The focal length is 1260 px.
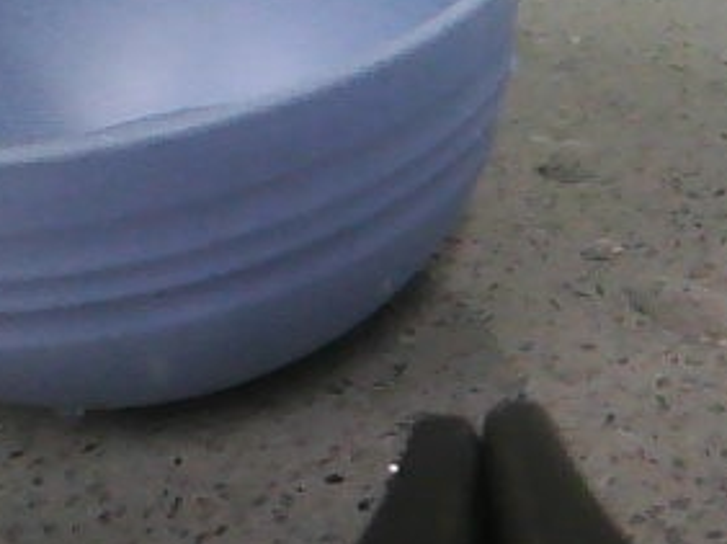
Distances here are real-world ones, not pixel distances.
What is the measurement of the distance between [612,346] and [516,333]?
0.02 m

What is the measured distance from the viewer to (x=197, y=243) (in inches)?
7.07

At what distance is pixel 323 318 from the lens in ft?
0.68

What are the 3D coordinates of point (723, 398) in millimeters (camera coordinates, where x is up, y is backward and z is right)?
(-22, -218, 63)

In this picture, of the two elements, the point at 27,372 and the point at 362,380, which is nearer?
the point at 27,372

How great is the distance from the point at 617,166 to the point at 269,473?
0.12 metres

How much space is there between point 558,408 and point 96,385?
7.8cm

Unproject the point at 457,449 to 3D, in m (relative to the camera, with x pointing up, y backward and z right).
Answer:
(-0.014, -0.104, 0.008)

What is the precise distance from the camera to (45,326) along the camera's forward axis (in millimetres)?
188

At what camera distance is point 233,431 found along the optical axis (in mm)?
231

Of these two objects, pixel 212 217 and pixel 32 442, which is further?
pixel 32 442

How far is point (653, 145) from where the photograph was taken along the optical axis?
29.7cm

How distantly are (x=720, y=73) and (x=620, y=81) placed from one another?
0.087 feet

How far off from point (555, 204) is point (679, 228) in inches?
1.15

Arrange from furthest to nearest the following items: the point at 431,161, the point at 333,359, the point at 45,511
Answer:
the point at 333,359 > the point at 45,511 > the point at 431,161

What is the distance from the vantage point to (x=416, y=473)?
0.10 m

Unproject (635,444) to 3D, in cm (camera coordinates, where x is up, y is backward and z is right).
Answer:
(-2.9, -21.3, 4.6)

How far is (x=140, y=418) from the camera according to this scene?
0.24m

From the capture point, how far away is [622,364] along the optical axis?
230mm

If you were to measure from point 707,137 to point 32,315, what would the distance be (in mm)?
174

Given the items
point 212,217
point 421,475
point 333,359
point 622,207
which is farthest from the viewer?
point 622,207

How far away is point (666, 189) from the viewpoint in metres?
0.28
